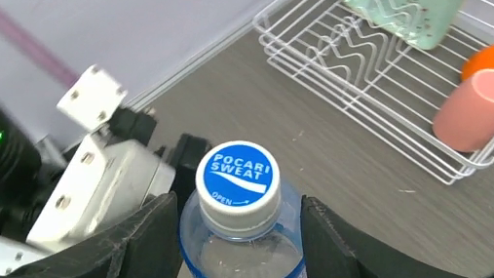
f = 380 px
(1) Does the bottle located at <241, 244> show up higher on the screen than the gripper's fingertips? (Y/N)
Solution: N.
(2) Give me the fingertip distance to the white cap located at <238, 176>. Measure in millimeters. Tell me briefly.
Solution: From the fingertips, the distance to the white cap located at <238, 176> comes to 19 mm.
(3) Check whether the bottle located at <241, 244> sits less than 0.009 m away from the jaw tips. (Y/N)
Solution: N
